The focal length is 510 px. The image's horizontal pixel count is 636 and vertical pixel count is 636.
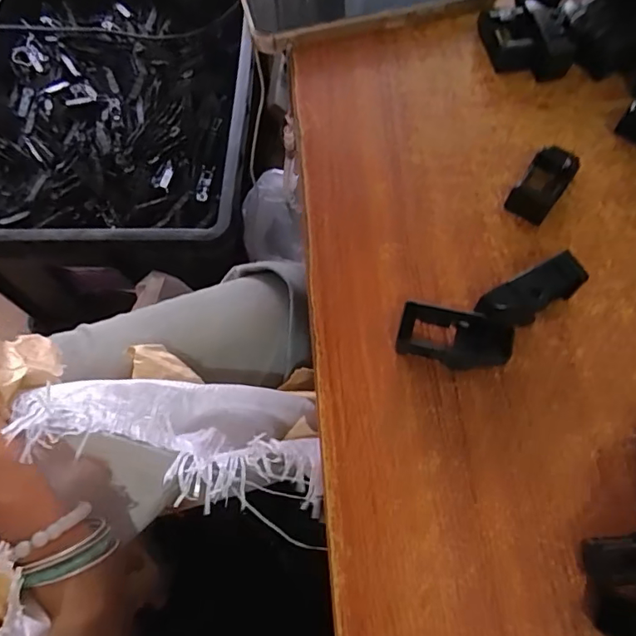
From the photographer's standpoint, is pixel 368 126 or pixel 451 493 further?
pixel 368 126

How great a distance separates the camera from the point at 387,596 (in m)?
0.203

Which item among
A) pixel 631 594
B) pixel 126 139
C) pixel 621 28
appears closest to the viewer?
pixel 631 594

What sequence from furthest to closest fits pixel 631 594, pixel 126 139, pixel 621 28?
pixel 126 139 → pixel 621 28 → pixel 631 594

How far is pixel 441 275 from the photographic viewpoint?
0.263 metres

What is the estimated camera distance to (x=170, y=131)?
0.763 meters

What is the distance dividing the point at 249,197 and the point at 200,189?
0.074m

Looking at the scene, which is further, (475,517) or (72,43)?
(72,43)

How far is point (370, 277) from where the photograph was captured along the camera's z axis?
0.262 m

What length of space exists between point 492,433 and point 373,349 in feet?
0.213

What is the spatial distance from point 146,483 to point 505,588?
0.249 metres

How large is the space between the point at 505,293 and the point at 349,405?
87 millimetres

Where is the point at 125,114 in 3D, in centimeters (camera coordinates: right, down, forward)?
(-28.6, -30.4, 76.9)

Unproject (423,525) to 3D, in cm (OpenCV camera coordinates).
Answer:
(4.4, 8.6, 21.4)

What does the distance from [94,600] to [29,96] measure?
776mm

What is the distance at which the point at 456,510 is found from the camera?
0.708 ft

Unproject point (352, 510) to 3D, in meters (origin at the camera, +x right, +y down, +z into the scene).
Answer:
(0.014, 0.081, 0.217)

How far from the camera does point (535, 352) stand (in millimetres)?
244

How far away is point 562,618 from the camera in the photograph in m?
0.198

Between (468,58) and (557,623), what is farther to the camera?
(468,58)

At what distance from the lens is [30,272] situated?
0.701m

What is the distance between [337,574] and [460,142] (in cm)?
23.7

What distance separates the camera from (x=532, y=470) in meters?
0.223
